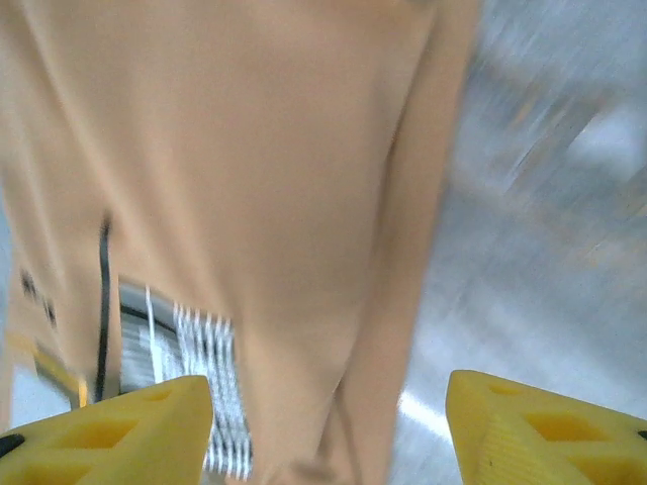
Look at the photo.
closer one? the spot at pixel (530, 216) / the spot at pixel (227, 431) The spot at pixel (530, 216)
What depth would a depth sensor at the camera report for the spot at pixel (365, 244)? 14.4 cm
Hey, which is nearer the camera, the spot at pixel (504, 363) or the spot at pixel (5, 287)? The spot at pixel (504, 363)
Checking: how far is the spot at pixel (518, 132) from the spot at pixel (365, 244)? 6.4 cm
